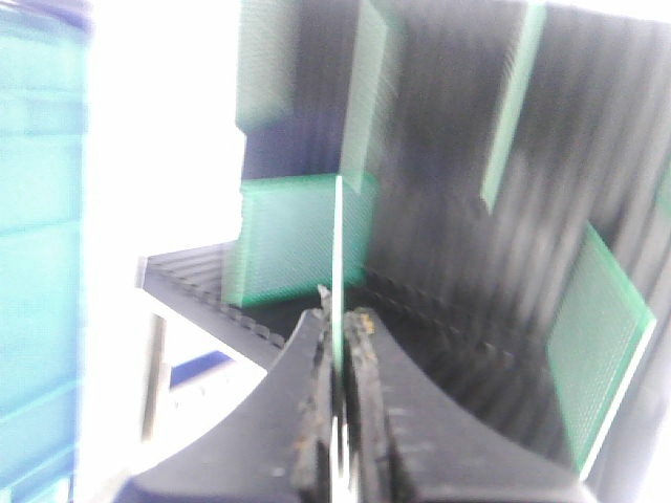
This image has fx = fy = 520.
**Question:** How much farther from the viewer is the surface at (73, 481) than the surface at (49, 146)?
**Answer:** 11.3cm.

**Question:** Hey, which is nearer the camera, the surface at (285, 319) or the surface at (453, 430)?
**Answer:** The surface at (453, 430).

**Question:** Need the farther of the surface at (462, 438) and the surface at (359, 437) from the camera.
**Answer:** The surface at (359, 437).

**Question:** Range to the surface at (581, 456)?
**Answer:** 17.5cm.

